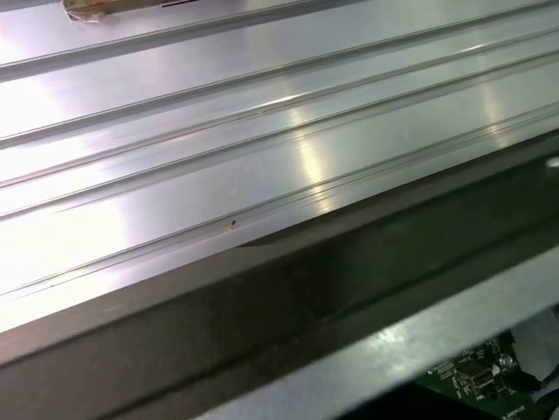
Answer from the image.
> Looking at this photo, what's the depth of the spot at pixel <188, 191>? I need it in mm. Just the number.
200
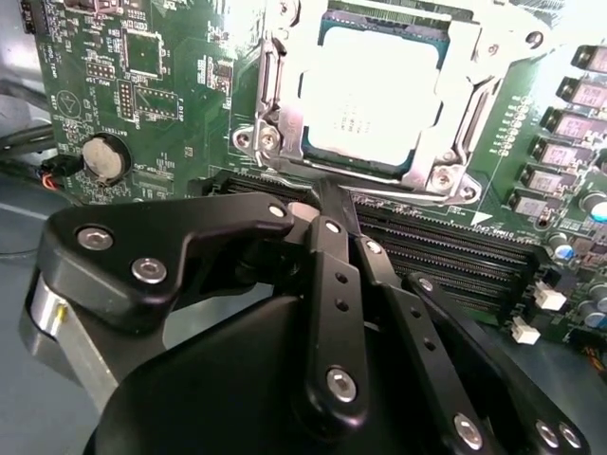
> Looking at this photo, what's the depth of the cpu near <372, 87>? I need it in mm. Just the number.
132
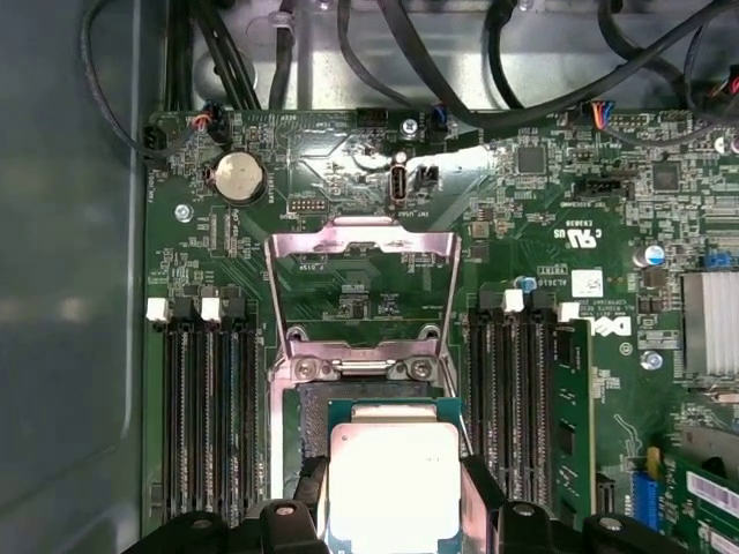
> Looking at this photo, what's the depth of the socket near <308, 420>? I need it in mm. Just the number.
184
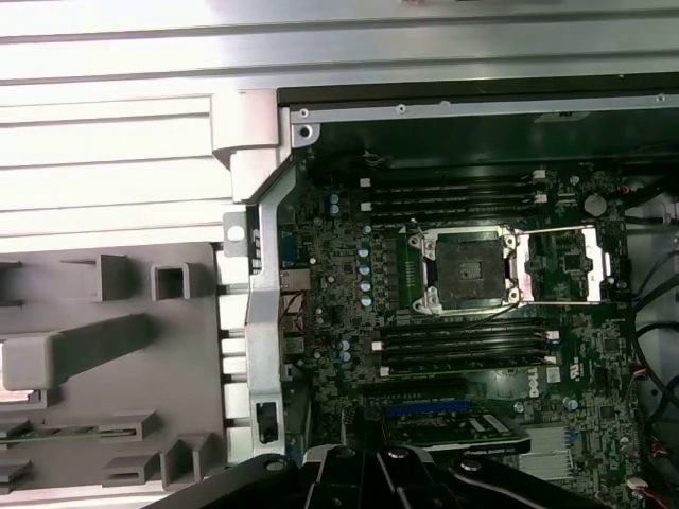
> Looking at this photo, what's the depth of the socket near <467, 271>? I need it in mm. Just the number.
362
